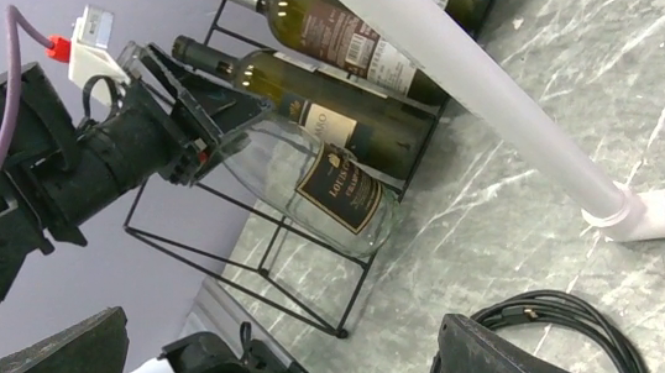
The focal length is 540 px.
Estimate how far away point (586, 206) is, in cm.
35.6
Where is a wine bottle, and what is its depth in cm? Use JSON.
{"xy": [373, 125], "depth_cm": 53.0}
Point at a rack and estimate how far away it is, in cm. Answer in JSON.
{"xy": [312, 316], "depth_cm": 64.8}
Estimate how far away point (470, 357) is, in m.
0.122
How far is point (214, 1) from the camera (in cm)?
72.2
